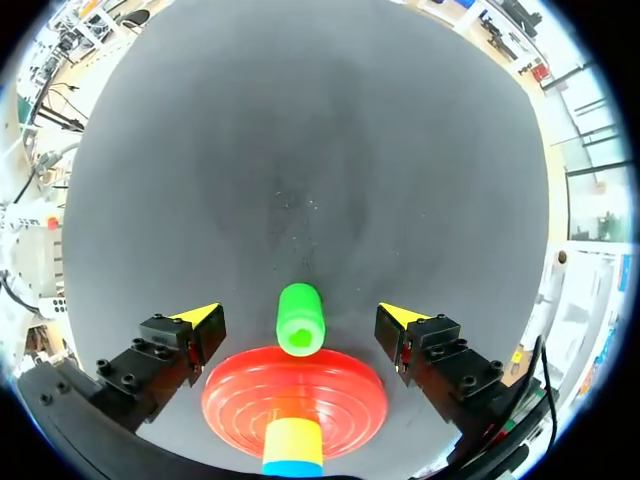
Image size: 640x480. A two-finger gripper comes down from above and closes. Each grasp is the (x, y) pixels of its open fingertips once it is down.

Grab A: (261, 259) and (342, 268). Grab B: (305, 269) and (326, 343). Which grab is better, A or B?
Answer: B

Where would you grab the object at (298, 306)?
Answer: [[262, 310], [340, 311]]

